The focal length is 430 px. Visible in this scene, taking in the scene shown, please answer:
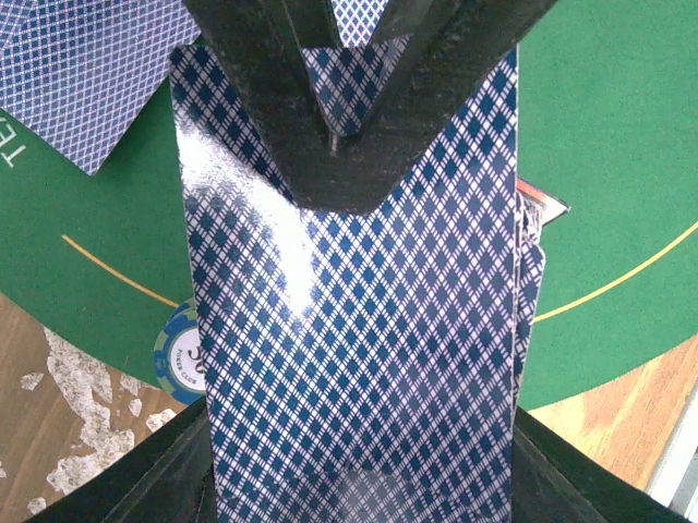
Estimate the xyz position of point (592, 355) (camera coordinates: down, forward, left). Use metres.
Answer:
(0.038, 0.180, -0.104)

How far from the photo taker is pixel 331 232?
7.5 cm

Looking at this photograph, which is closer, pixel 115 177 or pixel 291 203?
pixel 291 203

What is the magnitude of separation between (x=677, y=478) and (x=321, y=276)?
0.204m

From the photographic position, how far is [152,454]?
0.063 meters

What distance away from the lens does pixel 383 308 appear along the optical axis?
3.01 inches

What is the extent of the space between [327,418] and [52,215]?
166mm

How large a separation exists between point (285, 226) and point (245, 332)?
0.068 ft

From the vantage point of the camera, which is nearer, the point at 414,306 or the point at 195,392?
the point at 414,306

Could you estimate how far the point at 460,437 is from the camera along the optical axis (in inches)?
2.93

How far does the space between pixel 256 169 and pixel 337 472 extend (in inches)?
2.32

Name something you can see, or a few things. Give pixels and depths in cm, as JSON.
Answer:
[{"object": "blue-green chip", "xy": [180, 351], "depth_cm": 17.1}]

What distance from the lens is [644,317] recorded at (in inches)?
7.07

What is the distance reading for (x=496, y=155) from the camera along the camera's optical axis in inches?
2.74

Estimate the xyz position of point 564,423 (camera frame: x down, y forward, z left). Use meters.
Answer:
(0.068, 0.184, -0.094)

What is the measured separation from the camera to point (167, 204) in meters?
0.180

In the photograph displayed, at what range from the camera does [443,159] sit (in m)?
0.070
